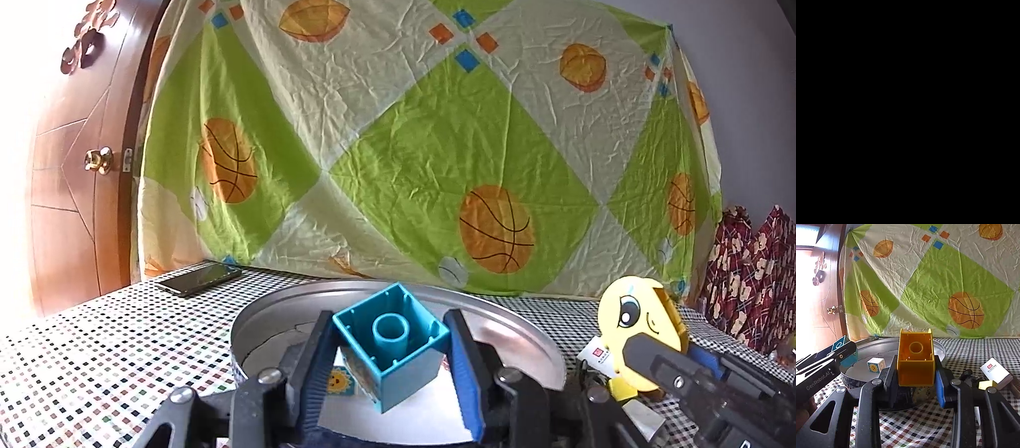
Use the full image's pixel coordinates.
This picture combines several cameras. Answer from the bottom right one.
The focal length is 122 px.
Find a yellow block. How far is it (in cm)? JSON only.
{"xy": [916, 369], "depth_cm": 9.6}
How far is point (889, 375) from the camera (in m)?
0.085
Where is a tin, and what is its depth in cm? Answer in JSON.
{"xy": [939, 349], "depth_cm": 29.9}
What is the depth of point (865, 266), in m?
0.627
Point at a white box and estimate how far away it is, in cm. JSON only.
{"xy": [995, 372], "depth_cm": 19.7}
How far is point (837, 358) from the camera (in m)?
0.129
